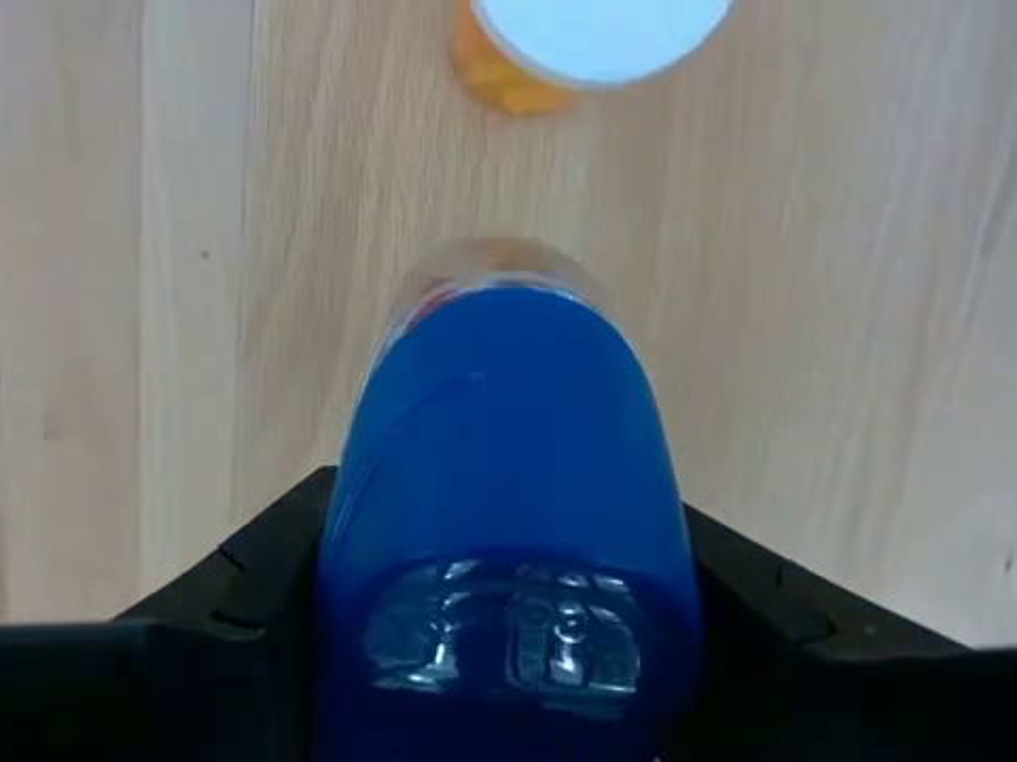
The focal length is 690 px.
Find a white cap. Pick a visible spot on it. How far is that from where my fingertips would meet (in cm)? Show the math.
Where the fingertips would meet: pixel (488, 507), depth ≈ 11.0 cm
White cap: pixel (592, 43), depth ≈ 10.7 cm
Forward = object depth - fingertip depth = 10.7 - 11.0 = -0.3 cm
Right of the fingertips ≈ 1.6 cm
Down from the fingertips ≈ -7.3 cm
Total distance = √(forward² + right² + down²) = √((-0.3)² + 1.6² + (-7.3)²) = 7.5 cm
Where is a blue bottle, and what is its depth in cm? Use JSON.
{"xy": [511, 617], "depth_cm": 6.3}
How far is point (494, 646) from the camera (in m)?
0.064
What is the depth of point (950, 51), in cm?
17.3
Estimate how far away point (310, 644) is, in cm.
6.8
